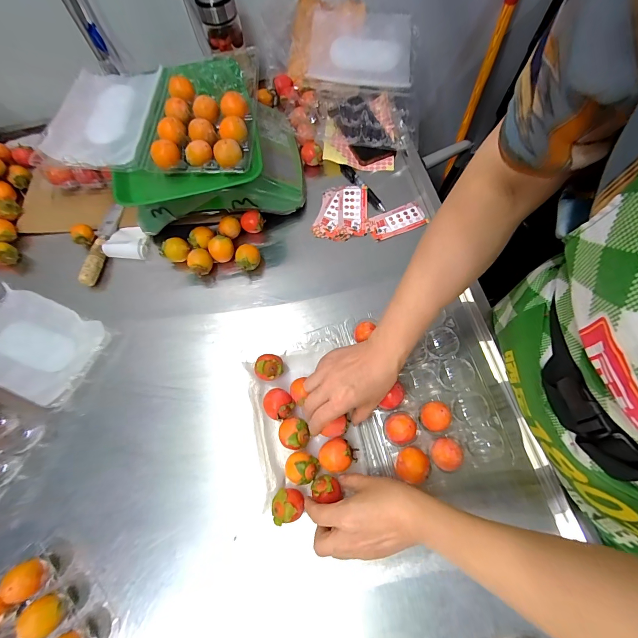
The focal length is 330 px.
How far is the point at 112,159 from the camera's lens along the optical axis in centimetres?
47.7

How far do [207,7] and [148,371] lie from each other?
571 millimetres

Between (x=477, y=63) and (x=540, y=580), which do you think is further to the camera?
(x=477, y=63)

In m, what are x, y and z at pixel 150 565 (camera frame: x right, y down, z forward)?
(-0.204, 0.298, 0.396)

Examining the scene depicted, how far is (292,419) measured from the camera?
42.3 centimetres

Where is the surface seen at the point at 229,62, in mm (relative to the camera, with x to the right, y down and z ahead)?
(-140, -402, 513)

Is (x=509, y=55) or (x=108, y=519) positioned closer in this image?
(x=108, y=519)

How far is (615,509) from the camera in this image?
309 mm

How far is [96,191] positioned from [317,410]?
1.847 ft

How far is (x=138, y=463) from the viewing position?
1.460ft

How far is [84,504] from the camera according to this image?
16.85 inches

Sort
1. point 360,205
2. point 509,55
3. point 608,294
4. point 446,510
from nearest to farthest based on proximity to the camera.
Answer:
point 608,294 < point 446,510 < point 360,205 < point 509,55

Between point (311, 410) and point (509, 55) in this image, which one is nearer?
point (311, 410)

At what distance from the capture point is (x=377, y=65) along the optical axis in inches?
24.36

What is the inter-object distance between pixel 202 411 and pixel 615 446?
45.9 cm

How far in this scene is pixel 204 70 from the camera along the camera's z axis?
1.726 feet

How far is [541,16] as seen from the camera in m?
0.728

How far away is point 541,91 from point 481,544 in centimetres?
33.9

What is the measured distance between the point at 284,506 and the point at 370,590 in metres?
0.143

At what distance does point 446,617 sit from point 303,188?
2.035 feet

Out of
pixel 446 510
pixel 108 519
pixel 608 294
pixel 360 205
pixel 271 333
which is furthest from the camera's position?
pixel 271 333

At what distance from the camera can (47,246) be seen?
596mm

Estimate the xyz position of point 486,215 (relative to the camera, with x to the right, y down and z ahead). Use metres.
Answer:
(0.158, -0.097, 0.310)
